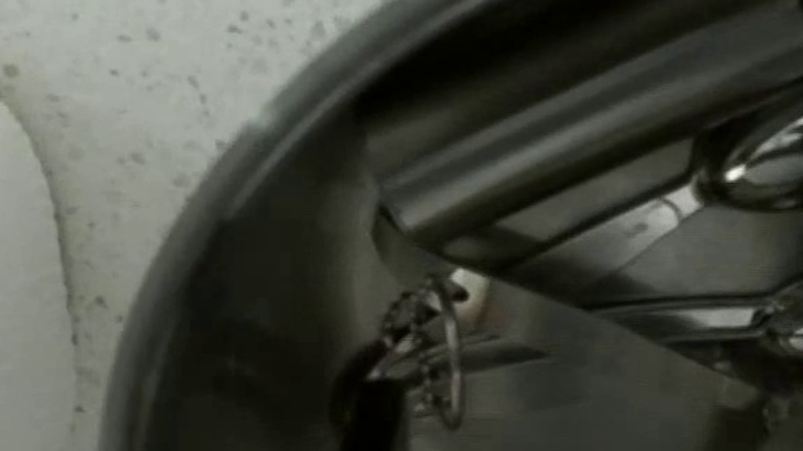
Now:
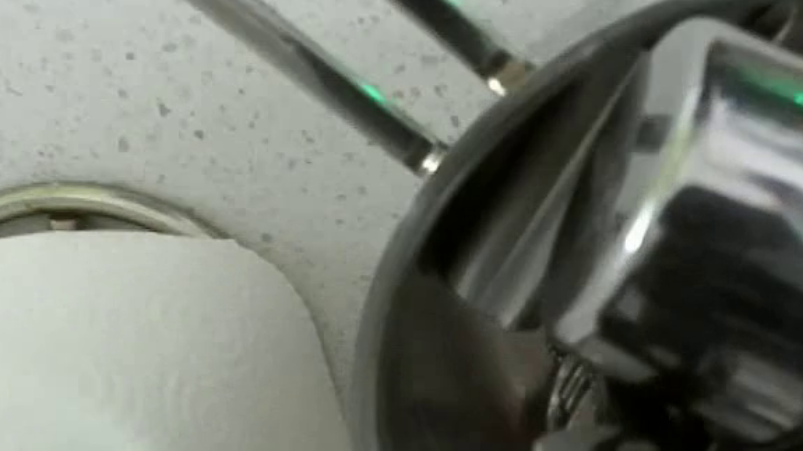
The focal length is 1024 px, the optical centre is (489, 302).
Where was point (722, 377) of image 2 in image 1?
moved
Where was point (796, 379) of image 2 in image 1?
moved
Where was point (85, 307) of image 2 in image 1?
out of view
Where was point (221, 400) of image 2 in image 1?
out of view
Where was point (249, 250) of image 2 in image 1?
out of view
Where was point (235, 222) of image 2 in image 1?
out of view
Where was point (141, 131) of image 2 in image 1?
out of view
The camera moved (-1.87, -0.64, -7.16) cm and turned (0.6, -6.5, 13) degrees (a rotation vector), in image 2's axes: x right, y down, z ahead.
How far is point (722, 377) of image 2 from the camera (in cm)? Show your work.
In image 1: it moved, so can't triangulate
Depth by eye: about 13.0 cm
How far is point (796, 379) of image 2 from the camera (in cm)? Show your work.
In image 1: it moved, so can't triangulate
Depth by eye: about 12.7 cm
